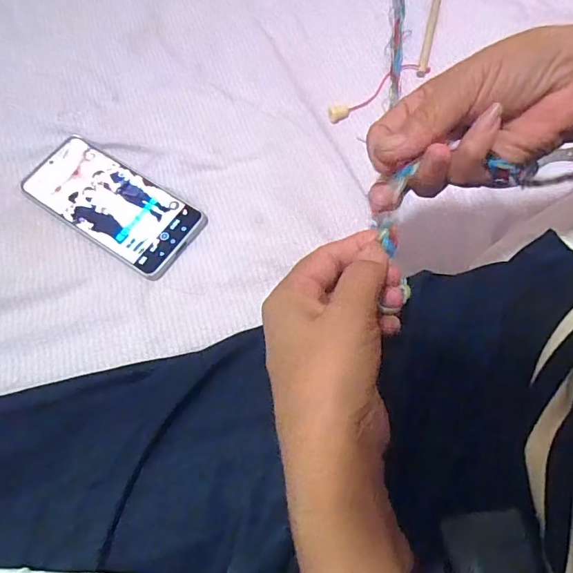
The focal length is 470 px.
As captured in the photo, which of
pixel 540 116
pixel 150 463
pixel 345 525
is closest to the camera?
pixel 345 525

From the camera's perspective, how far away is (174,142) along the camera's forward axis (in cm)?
44.8

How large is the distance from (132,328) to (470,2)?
0.501m

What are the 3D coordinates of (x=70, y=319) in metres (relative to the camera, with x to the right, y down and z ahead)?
(-0.174, 0.026, 0.379)

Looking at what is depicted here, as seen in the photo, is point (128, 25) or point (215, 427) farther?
point (128, 25)

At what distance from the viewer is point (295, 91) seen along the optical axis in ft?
1.566

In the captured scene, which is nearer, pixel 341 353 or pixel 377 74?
pixel 341 353

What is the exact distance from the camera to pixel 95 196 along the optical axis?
425 mm

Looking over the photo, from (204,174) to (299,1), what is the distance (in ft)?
0.834

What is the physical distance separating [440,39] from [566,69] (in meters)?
0.317

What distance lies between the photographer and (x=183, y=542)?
0.248 m

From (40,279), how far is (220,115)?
0.225 m

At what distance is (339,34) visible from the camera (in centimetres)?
51.0

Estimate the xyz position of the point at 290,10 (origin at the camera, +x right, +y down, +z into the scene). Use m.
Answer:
(0.005, -0.308, 0.523)

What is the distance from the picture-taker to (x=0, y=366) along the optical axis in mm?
364

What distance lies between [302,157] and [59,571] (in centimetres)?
36.3

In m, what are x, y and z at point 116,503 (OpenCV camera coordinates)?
(-0.092, 0.117, 0.254)

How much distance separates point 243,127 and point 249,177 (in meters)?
0.057

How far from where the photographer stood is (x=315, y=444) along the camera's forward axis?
186 millimetres

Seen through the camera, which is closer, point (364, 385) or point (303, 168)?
point (364, 385)

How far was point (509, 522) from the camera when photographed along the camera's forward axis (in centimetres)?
17.0

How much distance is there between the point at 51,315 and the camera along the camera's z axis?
380mm

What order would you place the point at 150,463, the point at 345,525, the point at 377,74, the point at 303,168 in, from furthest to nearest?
the point at 377,74 > the point at 303,168 > the point at 150,463 > the point at 345,525
